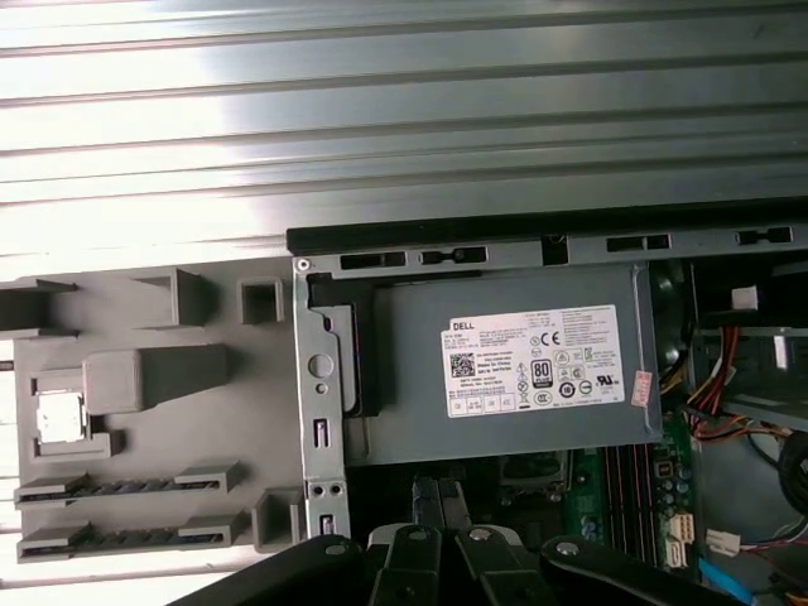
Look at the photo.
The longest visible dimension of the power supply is 15 centimeters.
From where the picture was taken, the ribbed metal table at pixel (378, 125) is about 38 centimeters away.
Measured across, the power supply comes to 9 centimeters.
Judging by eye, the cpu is 35 centimeters from the camera.
